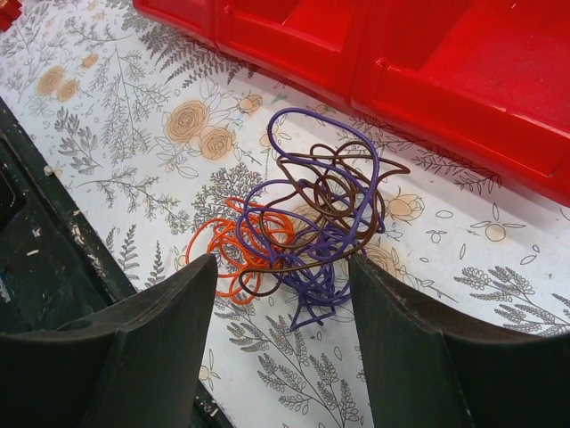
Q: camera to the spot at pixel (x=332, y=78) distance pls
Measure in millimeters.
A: Looks like 199 millimetres.
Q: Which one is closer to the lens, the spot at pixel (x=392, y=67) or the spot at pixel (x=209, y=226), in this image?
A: The spot at pixel (x=392, y=67) is in front.
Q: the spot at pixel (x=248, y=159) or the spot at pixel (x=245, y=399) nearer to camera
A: The spot at pixel (x=245, y=399) sits closer.
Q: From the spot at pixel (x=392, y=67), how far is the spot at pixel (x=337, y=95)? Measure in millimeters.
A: Somewhere around 36 millimetres.
